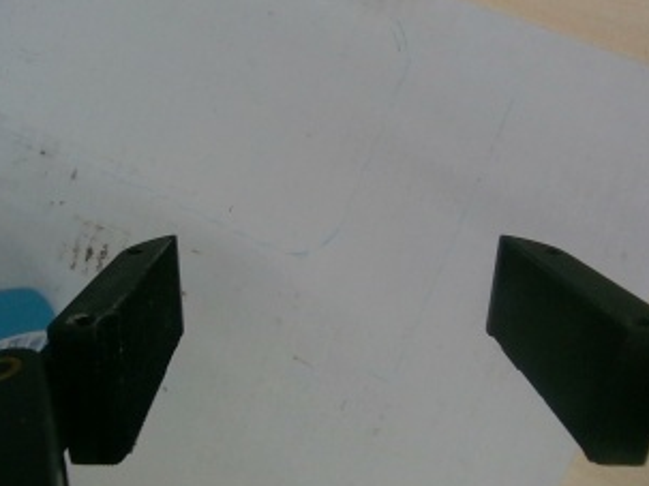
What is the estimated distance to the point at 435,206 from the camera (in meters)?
0.313

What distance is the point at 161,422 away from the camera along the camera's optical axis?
1.077 feet

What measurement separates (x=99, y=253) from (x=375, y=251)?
20.1cm

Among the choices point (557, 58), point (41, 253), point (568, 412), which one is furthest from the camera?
point (41, 253)

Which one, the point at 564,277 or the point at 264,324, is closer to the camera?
the point at 564,277

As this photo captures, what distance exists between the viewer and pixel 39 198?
13.30 inches

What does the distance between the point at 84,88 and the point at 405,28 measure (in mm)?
237

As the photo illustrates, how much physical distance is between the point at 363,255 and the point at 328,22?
0.163m

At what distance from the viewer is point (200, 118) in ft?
1.074

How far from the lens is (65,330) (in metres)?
0.065

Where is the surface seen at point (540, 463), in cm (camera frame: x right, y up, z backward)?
(13.8, -14.1, -30.7)

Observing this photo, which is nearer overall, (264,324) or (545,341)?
(545,341)

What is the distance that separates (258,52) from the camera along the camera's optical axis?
1.064 feet

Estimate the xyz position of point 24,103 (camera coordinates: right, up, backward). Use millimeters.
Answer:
(-230, 107, -340)

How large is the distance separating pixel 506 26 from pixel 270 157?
17.7cm

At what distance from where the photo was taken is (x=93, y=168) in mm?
334

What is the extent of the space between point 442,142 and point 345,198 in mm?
73

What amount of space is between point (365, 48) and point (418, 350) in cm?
20.7

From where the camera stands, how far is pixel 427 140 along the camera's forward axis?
31.4 cm

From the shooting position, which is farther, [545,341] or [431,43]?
[431,43]

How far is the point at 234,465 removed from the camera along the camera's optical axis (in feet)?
1.061

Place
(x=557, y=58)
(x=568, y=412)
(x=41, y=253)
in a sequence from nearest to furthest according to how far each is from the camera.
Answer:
(x=568, y=412) < (x=557, y=58) < (x=41, y=253)

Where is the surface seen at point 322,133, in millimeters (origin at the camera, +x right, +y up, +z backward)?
(-2, 75, -320)
